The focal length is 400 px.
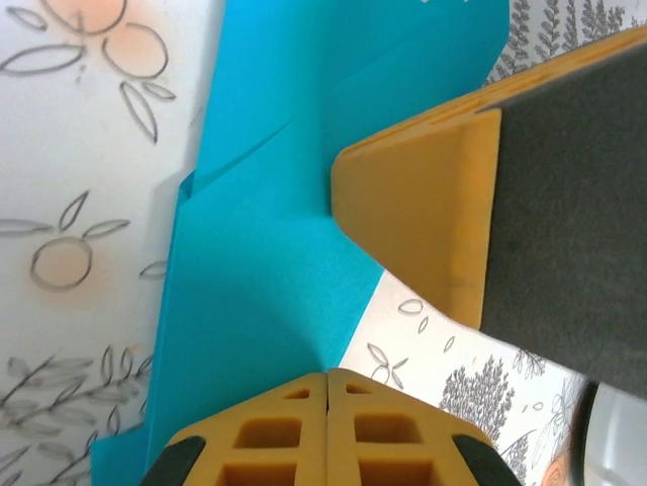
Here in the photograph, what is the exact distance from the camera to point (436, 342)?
121mm

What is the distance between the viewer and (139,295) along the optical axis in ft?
0.230

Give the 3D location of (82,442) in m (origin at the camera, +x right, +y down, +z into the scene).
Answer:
(-0.041, 0.034, 0.068)

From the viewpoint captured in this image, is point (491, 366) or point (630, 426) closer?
point (491, 366)

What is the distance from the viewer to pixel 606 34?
0.164 m

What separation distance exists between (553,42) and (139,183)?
149 millimetres

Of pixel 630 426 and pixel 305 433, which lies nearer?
pixel 305 433

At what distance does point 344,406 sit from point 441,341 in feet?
0.195

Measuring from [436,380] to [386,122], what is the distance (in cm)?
7.9

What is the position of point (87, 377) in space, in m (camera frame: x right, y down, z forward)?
(-0.039, 0.023, 0.067)

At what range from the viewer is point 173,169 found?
0.071 metres

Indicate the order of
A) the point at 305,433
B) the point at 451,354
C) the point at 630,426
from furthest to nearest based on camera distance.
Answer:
the point at 630,426 > the point at 451,354 > the point at 305,433

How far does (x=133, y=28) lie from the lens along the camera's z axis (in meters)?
0.065

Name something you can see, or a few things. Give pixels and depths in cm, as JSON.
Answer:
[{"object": "folded blue paper", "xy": [264, 274], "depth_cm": 8.2}]

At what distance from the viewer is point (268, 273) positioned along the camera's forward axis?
83 mm

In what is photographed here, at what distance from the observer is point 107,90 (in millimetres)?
64

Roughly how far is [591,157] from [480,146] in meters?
0.014

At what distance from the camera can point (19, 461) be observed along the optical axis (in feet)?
0.206
